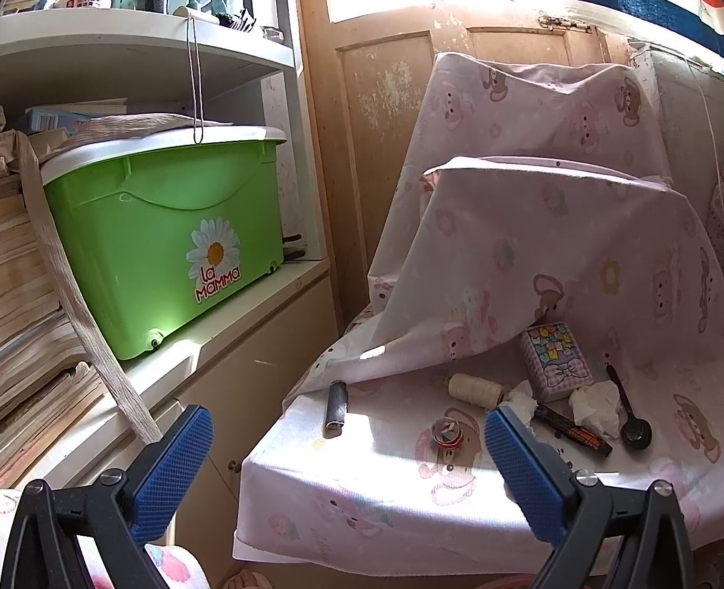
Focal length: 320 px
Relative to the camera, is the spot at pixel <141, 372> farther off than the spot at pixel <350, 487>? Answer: Yes.
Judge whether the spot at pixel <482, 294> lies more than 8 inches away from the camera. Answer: Yes.
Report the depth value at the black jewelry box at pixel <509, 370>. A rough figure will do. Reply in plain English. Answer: I can't find the black jewelry box in this picture.
